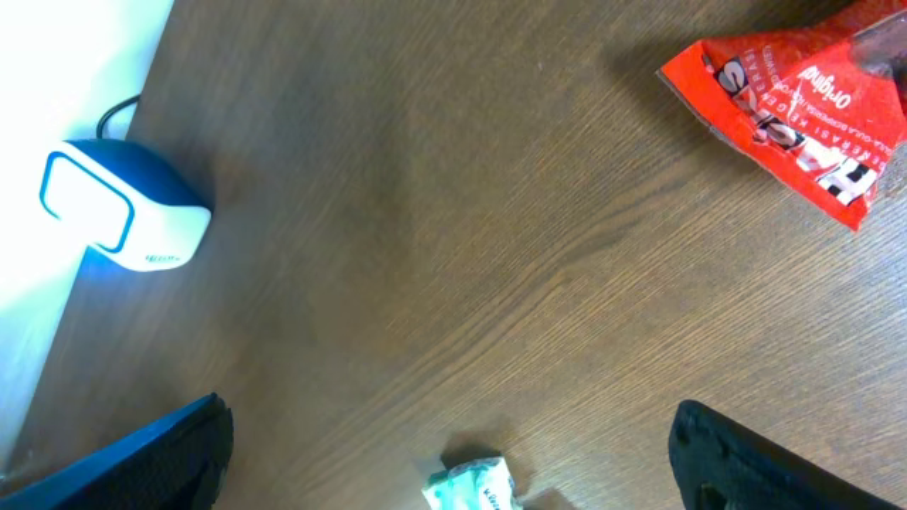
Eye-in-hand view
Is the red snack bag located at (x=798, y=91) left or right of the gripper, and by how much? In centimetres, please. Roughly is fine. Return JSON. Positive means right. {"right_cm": 16}
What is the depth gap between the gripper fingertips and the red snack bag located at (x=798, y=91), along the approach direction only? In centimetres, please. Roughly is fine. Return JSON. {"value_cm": 15}
